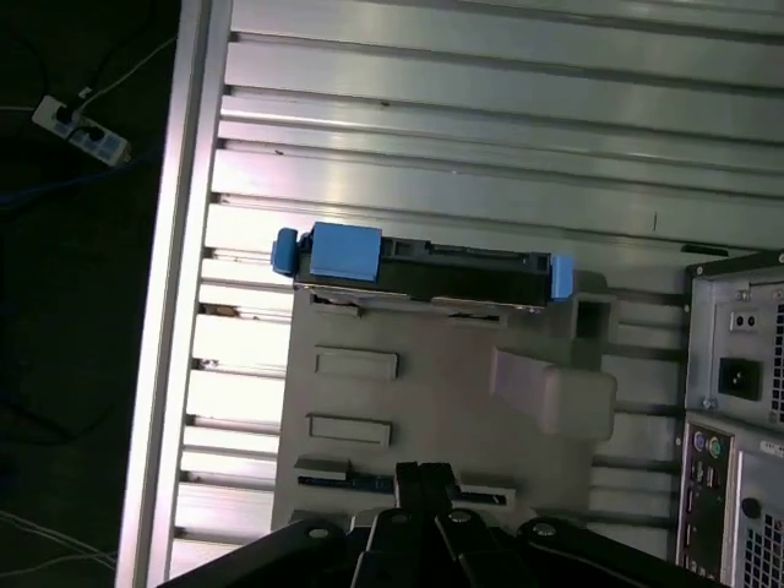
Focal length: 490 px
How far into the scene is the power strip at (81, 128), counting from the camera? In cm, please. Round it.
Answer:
The power strip at (81, 128) sits about 116cm away.
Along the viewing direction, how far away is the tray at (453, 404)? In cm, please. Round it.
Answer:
That's 34cm.
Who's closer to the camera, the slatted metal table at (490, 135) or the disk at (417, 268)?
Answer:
It looks like the disk is nearer.
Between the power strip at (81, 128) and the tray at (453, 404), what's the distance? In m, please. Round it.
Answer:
1.24m
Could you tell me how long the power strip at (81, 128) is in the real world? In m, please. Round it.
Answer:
close to 0.25m
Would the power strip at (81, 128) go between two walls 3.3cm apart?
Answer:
no
